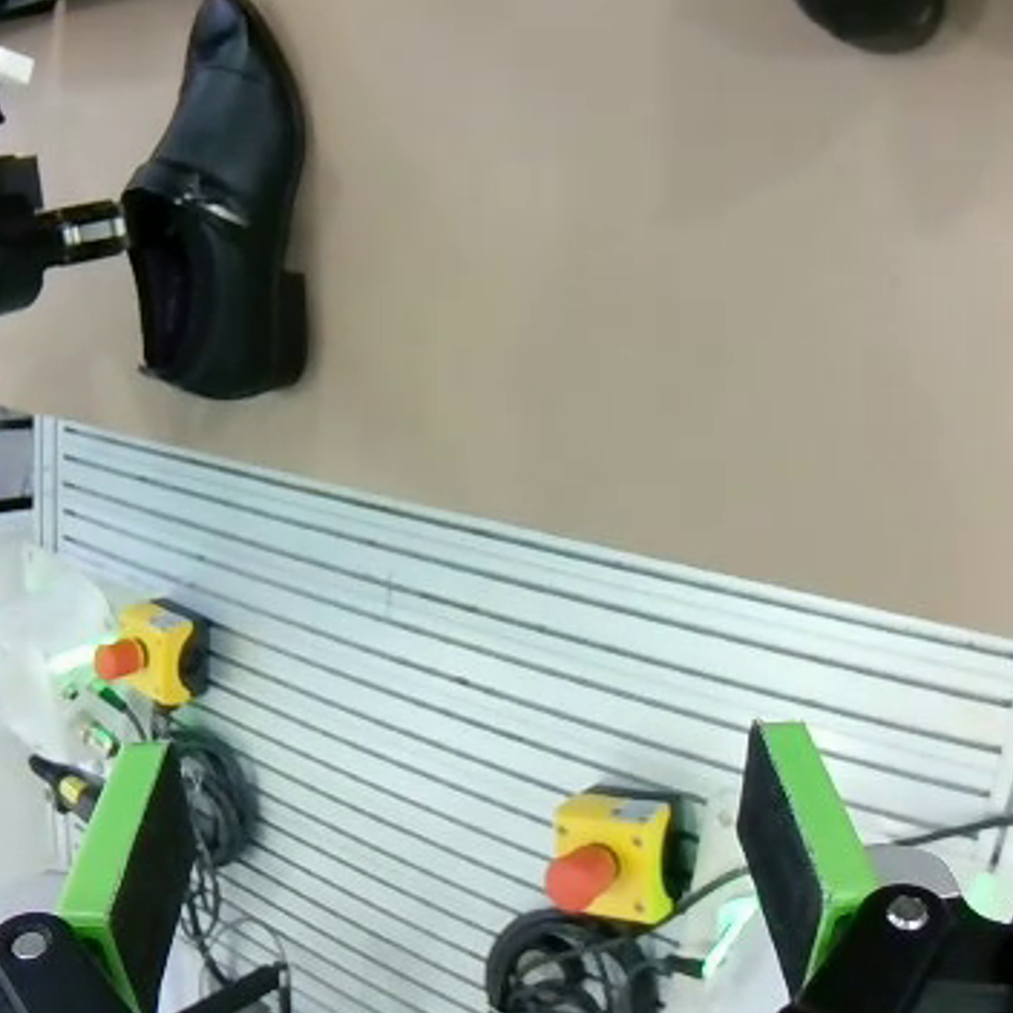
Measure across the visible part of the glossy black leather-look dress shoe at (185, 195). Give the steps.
Real span ≈ 10.5 cm
Edges: (125, 197), (294, 194)
Span in the image = √((294 - 125)² + (197 - 194)²) = 169 px
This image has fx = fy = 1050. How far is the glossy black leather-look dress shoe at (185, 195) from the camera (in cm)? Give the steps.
Distance = focal length × real span / span in the image = 1050 × 10.5 / 169 = 65.2 cm
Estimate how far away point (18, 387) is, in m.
0.878
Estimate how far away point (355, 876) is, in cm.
89.3
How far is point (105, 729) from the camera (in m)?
1.004
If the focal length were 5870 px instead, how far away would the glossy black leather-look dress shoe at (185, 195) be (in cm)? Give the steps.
Distance = focal length × real span / span in the image = 5870 × 10.5 / 169 = 364.7 cm
